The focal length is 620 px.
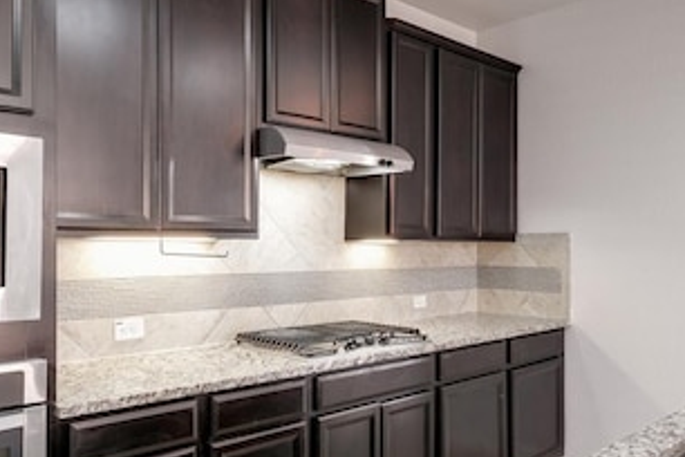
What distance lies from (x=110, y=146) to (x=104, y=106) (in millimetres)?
144

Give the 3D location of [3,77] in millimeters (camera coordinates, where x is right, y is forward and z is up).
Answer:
(-956, 1729, 423)

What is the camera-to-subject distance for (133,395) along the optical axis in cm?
193

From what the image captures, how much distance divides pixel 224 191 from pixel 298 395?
2.89ft

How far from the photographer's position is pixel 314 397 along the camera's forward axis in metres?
2.47

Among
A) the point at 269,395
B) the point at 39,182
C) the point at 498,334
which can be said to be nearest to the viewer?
the point at 39,182

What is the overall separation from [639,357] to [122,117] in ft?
9.92

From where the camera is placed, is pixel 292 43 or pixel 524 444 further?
pixel 524 444

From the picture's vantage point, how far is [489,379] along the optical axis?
3314 mm

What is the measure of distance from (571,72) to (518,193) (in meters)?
0.81

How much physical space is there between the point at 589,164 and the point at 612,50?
0.67 m

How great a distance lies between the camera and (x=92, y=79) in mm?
2177

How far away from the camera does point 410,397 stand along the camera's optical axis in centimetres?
289

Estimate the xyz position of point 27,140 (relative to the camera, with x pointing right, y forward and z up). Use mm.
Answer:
(-901, 1755, 251)

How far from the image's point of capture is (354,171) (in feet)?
10.5

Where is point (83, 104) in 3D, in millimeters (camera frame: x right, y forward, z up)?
(-906, 2150, 431)

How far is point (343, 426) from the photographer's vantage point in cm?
258

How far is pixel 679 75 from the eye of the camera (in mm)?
3424

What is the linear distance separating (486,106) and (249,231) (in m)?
1.95

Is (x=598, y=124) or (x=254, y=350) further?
(x=598, y=124)

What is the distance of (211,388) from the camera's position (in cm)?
213

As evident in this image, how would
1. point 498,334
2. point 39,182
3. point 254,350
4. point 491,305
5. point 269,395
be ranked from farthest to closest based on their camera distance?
point 491,305 > point 498,334 > point 254,350 > point 269,395 > point 39,182

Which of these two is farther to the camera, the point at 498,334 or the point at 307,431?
the point at 498,334
